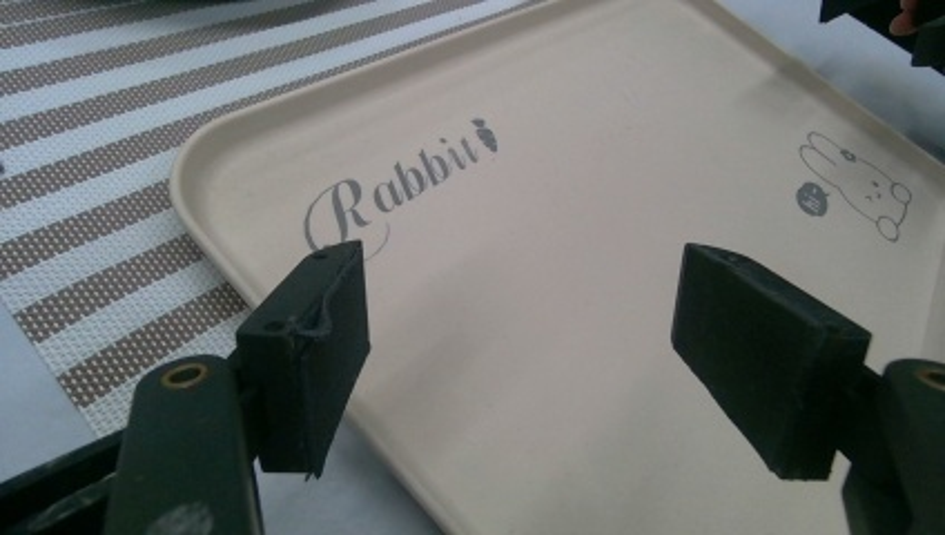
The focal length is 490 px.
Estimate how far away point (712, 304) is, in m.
0.092
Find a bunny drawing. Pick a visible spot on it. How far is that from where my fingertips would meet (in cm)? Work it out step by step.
Where the fingertips would meet: at (515, 276), depth ≈ 11.2 cm
Bunny drawing: at (859, 186), depth ≈ 29.0 cm
Forward = object depth - fingertip depth = 29.0 - 11.2 = 17.8 cm
Right of the fingertips ≈ 22.4 cm
Down from the fingertips ≈ -5.1 cm
Distance = sqrt(forward^2 + right^2 + down^2) = sqrt(17.8^2 + 22.4^2 + (-5.1)^2) = 29.1 cm
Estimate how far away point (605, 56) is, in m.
0.284
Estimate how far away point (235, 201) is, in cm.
16.3
